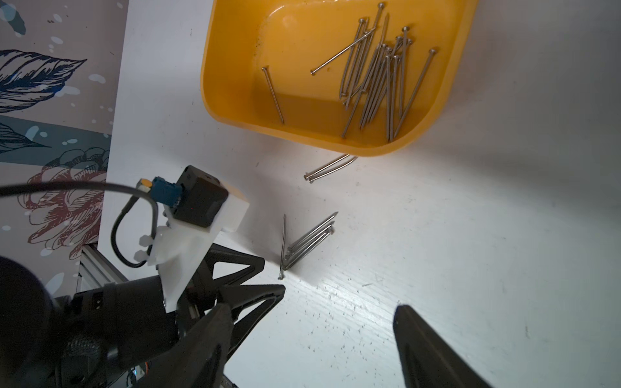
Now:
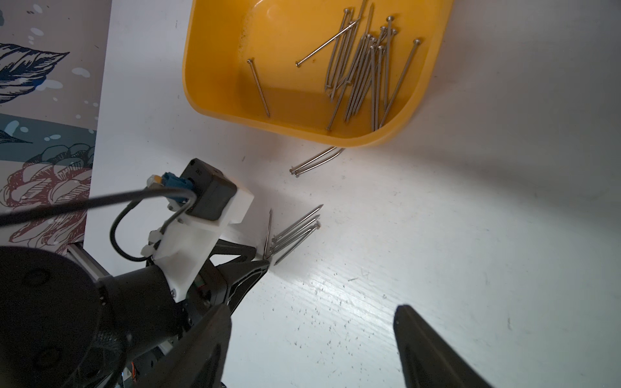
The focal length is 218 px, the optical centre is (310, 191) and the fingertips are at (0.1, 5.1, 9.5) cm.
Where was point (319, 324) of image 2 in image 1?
[333, 329]
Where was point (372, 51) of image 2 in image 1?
[388, 61]
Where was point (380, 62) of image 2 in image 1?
[395, 71]
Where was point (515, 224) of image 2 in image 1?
[531, 232]
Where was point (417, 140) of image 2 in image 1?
[433, 148]
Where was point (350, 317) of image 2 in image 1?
[364, 322]
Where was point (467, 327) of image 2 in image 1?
[483, 334]
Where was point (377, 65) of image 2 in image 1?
[393, 74]
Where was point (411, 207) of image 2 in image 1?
[426, 214]
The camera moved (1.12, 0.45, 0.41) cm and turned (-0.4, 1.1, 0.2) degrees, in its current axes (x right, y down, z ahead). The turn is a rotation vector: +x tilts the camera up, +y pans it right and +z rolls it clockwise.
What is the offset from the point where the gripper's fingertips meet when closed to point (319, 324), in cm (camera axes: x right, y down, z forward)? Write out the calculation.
In image 1: (333, 329)
Lens distortion: small
Without the rotation = (333, 329) rotated by (0.4, -1.1, -0.2) degrees = (329, 327)
Parallax in x = 329 - 319 = 10 px
Pixels from centre = 329 - 310 = 19 px
Depth = (focal length * move right - pixels from centre * move ahead) / parallax = (218 * 1.12 - 19 * 0.41) / 10 = (244.16 - 7.79) / 10 = 236.37 / 10 = 23.6 cm
Right of the camera ~ 0.9 cm
Down from the camera ~ 13.5 cm
Offset = (right, down, depth) - fingertips = (0.9, 13.5, 23.6) - (0.1, 5.1, 9.5) = (0.8, 8.4, 14.1) cm
Would the fingertips close on that exact spot? no
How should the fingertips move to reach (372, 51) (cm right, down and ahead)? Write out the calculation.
In image 1: (388, 61)
Lens distortion: small
Without the rotation = (388, 61) rotated by (0.4, -1.1, -0.2) degrees = (383, 60)
Parallax in x = 383 - 372 = 11 px
Pixels from centre = 383 - 310 = 73 px
Depth = (focal length * move right - pixels from centre * move ahead) / parallax = (218 * 1.12 - 73 * 0.41) / 11 = (244.16 - 29.93) / 11 = 214.23 / 11 = 19.5 cm
Right of the camera ~ 5.5 cm
Down from the camera ~ -11.7 cm
Offset = (right, down, depth) - fingertips = (5.5, -11.7, 19.5) - (0.1, 5.1, 9.5) = (5.4, -16.8, 10.0) cm
Would the fingertips close on that exact spot? no
